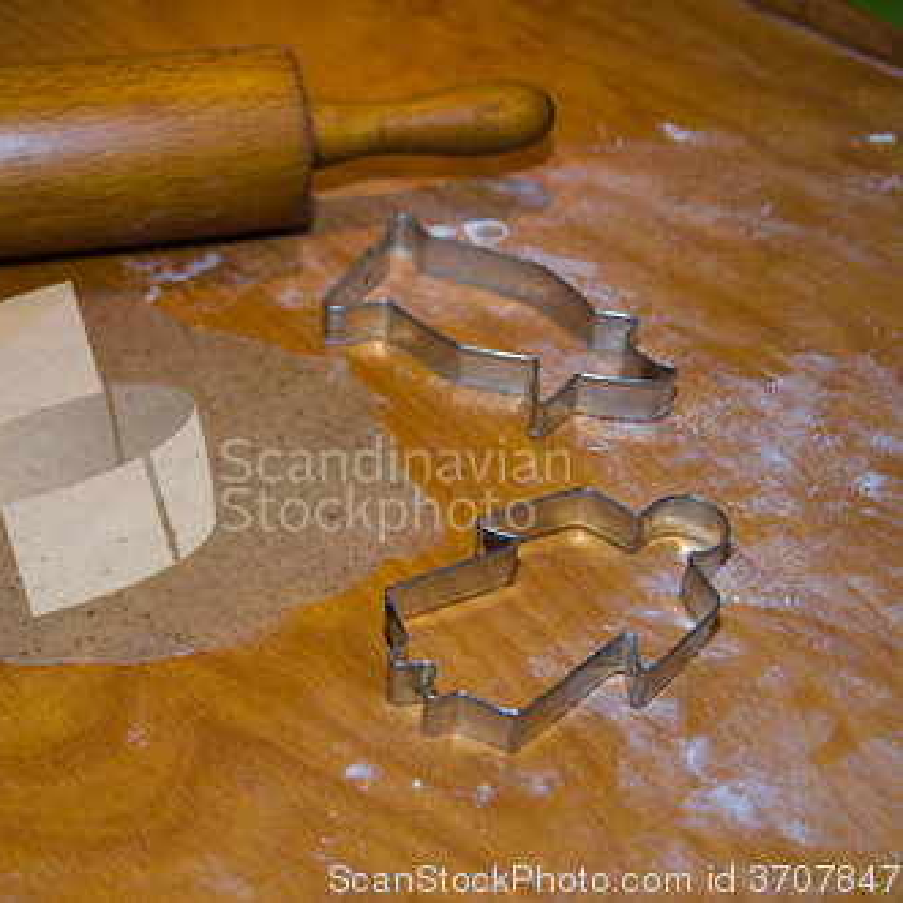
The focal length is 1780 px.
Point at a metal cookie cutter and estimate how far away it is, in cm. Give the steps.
Location: (486, 364)
Edges: (345, 274), (672, 394)
Span in pixels = √((672 - 345)² + (394 - 274)²) = 348 px
Actual span ≈ 9.4 cm
Distance from the camera = focal length × actual span / span in pixels = 1780 × 9.4 / 348 = 48.1 cm
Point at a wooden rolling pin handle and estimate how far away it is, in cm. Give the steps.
Location: (432, 124)
Edges: (312, 135), (552, 110)
Span in pixels = √((552 - 312)² + (135 - 110)²) = 241 px
Actual span ≈ 6.8 cm
Distance from the camera = focal length × actual span / span in pixels = 1780 × 6.8 / 241 = 50.2 cm
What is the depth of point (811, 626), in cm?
42.0
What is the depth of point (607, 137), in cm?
55.2
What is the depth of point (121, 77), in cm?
49.5
